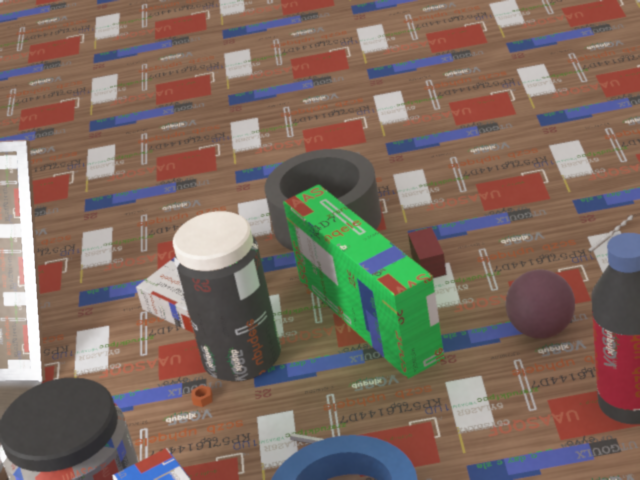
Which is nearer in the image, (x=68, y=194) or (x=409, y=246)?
(x=409, y=246)

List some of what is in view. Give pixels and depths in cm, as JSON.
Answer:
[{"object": "jar", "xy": [65, 433], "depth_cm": 98.5}, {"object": "nut", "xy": [204, 394], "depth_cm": 122.5}]

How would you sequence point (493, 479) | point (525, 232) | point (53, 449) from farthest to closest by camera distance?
1. point (525, 232)
2. point (493, 479)
3. point (53, 449)

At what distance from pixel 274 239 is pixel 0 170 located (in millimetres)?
275

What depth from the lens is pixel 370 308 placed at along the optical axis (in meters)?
1.206

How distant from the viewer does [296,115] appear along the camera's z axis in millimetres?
1563

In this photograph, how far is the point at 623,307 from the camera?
1060mm

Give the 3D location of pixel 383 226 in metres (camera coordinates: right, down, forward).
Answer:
(0.060, -0.013, 1.378)

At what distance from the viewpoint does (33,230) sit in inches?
49.16

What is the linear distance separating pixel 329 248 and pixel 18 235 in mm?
265

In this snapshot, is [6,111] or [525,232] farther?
[6,111]

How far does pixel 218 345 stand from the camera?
1204mm

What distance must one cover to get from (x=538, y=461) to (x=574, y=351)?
4.98 inches

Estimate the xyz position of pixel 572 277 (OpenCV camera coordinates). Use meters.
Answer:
(0.219, 0.032, 1.274)

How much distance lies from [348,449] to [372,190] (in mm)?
317

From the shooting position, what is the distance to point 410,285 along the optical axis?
45.50 inches

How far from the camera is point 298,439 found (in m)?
1.161

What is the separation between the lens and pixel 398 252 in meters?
1.193
